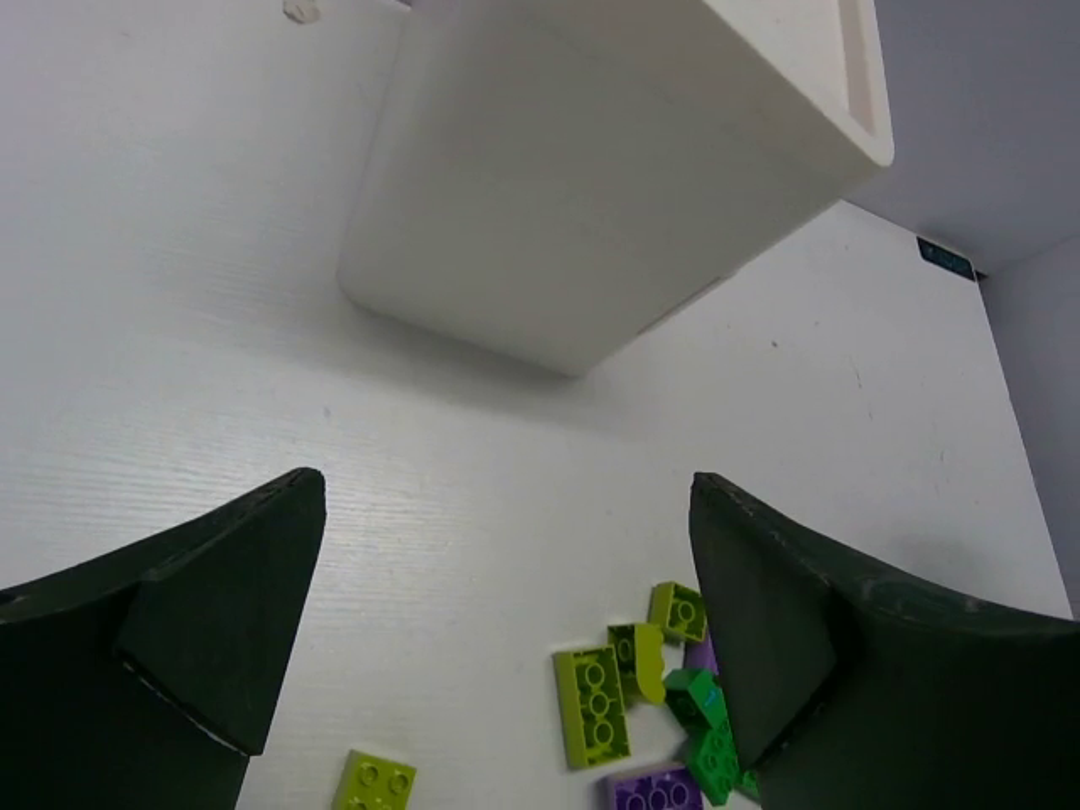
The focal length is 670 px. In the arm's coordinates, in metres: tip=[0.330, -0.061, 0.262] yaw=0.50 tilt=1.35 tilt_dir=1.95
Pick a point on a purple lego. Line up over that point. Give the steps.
Purple lego: pixel (672, 777)
Going straight down, the gripper lands at: (293, 613)
Offset right in the picture ≈ 0.231 m
Offset up in the picture ≈ -0.082 m
Picture right, in the arm's axes = (cos(yaw), sin(yaw)) = (cos(0.50), sin(0.50)) = (0.878, 0.479)
Picture up, in the arm's axes = (-sin(yaw), cos(yaw)) = (-0.479, 0.878)
Move = offset right × picture right + offset up × picture up = 0.231 × (0.878, 0.479) + (-0.082) × (-0.479, 0.878) = (0.242, 0.039) m
Target = tip + move = (0.330, -0.061) + (0.242, 0.039) = (0.572, -0.022) m
Distance to move = √(0.242² + 0.039²) = 0.245 m
Lined up to begin with (within 0.02 m)? 0.245 ≥ 0.02, so no
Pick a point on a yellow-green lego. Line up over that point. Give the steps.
Yellow-green lego: pixel (586, 674)
Going straight down, the gripper lands at: (293, 613)
Offset right in the picture ≈ 0.166 m
Offset up in the picture ≈ -0.025 m
Picture right, in the arm's axes = (cos(yaw), sin(yaw)) = (cos(0.50), sin(0.50)) = (0.878, 0.479)
Picture up, in the arm's axes = (-sin(yaw), cos(yaw)) = (-0.479, 0.878)
Move = offset right × picture right + offset up × picture up = 0.166 × (0.878, 0.479) + (-0.025) × (-0.479, 0.878) = (0.158, 0.058) m
Target = tip + move = (0.330, -0.061) + (0.158, 0.058) = (0.488, -0.003) m
Distance to move = √(0.158² + 0.058²) = 0.168 m
Lined up to begin with (within 0.02 m)? 0.168 ≥ 0.02, so no
